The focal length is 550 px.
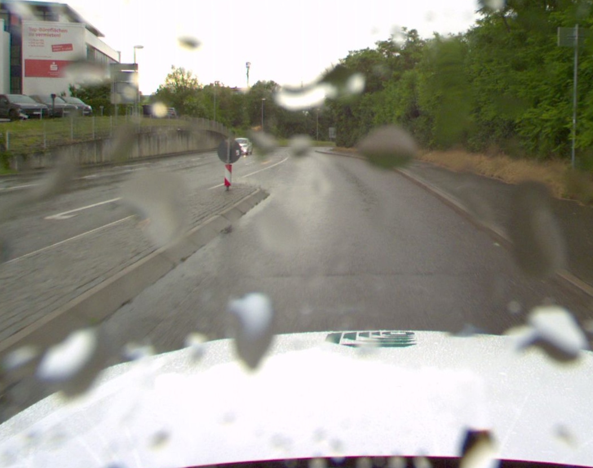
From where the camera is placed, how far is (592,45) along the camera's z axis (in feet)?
33.9

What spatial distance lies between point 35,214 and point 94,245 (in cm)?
493

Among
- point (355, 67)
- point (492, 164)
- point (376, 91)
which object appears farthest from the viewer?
point (355, 67)

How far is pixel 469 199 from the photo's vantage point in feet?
34.6

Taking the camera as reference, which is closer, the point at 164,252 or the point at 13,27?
the point at 164,252

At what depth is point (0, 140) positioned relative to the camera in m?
26.0

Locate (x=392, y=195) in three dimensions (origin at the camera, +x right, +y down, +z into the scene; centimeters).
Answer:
(232, -93, 1300)

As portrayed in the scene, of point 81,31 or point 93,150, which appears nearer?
point 93,150

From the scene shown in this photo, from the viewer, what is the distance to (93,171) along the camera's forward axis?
32.1m

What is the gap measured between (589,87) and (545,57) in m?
3.77

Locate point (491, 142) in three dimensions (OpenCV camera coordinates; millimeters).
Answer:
(6840, -3099, 18176)

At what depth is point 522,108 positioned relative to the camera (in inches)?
582

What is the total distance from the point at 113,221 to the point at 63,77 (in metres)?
56.2

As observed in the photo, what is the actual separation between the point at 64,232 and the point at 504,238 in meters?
6.68

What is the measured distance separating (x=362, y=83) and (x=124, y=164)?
1214 inches

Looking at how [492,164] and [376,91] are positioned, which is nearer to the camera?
[492,164]

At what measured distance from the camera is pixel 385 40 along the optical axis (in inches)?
1931

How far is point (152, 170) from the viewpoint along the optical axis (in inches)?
526

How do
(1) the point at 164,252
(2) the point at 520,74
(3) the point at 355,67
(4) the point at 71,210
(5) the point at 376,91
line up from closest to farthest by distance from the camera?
(1) the point at 164,252
(4) the point at 71,210
(2) the point at 520,74
(5) the point at 376,91
(3) the point at 355,67

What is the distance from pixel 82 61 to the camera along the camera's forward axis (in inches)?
2340

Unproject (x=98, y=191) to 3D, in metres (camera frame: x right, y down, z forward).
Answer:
(-5.45, -1.29, 16.20)

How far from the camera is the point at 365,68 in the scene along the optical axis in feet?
184

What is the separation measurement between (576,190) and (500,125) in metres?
6.96
